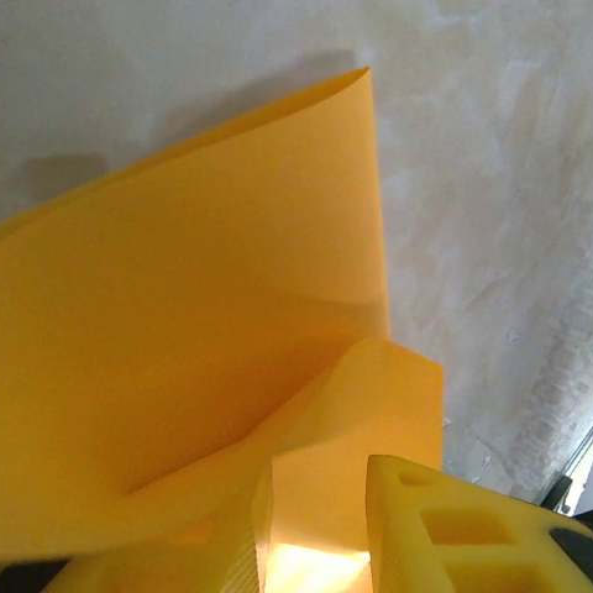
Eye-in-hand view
Q1. In which direction and by how much should the end effector translate sideways to align with the thin orange-yellow paper sheet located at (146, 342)?
A: 23 mm right
B: 23 mm left
A1. B

Q2. In the wrist cam view, is the thin orange-yellow paper sheet up or down from where the gripper points, and by how much?
A: 38 mm down
B: 38 mm up
A2. B

